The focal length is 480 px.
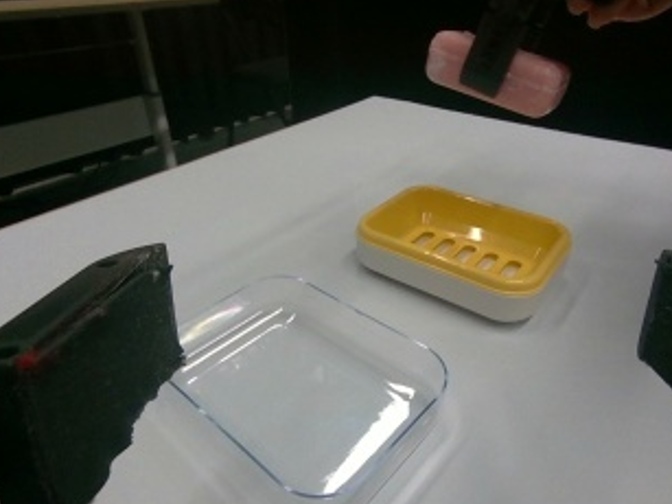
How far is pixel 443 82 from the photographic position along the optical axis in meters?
0.282

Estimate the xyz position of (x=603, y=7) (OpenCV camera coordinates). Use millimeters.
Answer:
(159, -146, 272)

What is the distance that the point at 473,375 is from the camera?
0.833 ft

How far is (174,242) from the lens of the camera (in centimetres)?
39.3

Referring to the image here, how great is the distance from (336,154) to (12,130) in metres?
1.500

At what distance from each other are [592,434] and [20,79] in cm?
207.5

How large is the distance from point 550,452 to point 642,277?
17.7 centimetres

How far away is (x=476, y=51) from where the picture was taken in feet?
0.828

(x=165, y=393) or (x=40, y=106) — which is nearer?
(x=165, y=393)

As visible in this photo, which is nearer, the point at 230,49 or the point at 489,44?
the point at 489,44

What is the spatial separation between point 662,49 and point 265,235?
691 millimetres

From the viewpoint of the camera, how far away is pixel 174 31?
84.22 inches

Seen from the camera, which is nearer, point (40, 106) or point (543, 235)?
point (543, 235)

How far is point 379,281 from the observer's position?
33.3 cm

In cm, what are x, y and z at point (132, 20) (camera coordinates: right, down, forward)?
(-68.2, -77.6, 162.2)

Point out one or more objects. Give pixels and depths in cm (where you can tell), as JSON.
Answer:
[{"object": "dish", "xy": [462, 248]}, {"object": "raised soap", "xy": [524, 77], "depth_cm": 25.5}, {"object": "lid", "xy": [309, 384], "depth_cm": 25.4}]

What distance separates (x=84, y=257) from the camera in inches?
14.93

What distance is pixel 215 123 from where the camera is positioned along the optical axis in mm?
2459
